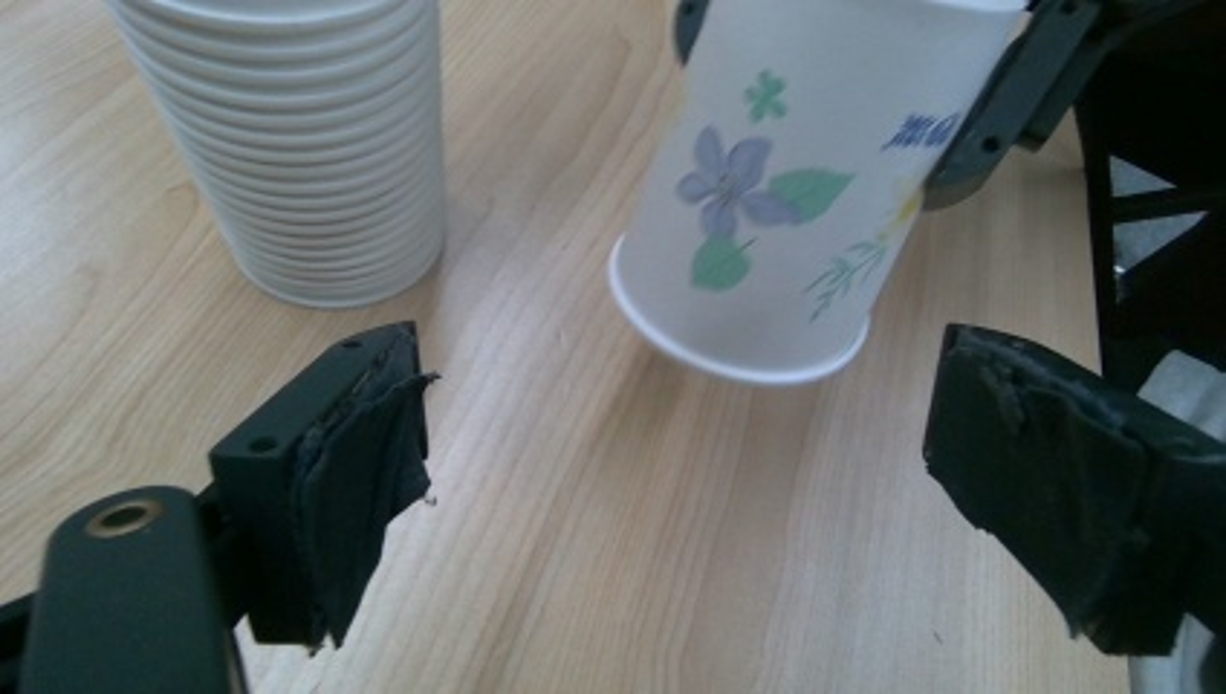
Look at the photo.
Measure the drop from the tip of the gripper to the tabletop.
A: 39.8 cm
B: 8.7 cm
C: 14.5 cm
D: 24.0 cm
B: 8.7 cm

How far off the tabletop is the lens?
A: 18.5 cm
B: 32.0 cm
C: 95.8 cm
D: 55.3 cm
A: 18.5 cm

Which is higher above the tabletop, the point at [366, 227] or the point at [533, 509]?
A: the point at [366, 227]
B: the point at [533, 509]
A: the point at [366, 227]

